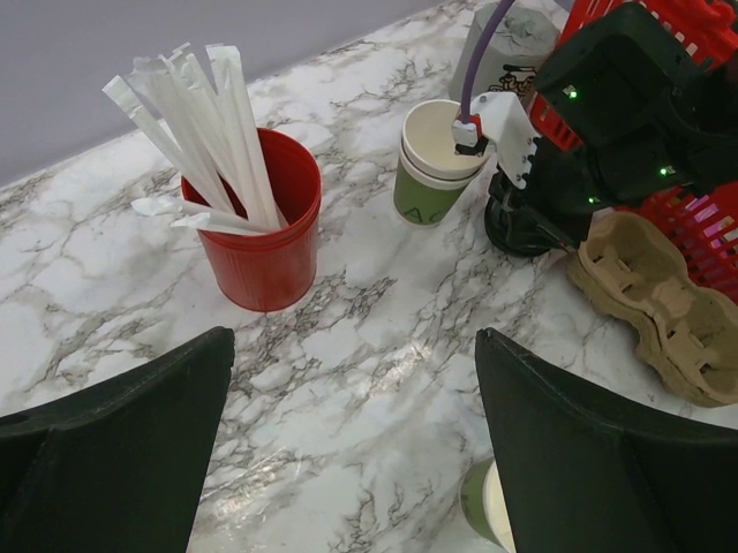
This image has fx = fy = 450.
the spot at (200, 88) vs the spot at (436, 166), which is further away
the spot at (436, 166)
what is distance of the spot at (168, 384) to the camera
10.3 cm
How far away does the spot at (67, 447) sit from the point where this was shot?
6.9 cm
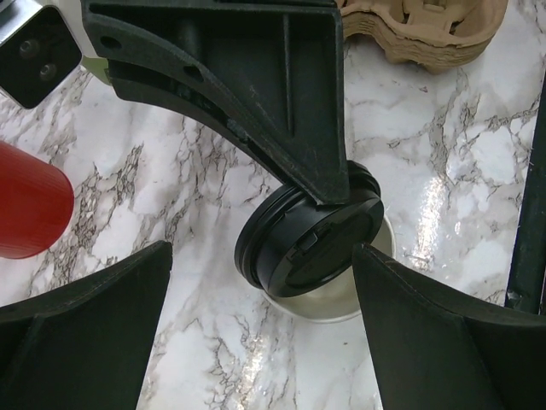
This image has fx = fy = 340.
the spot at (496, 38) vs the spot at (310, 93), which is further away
the spot at (496, 38)
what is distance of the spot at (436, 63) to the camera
30.0 cm
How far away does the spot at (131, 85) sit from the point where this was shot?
15.7 cm
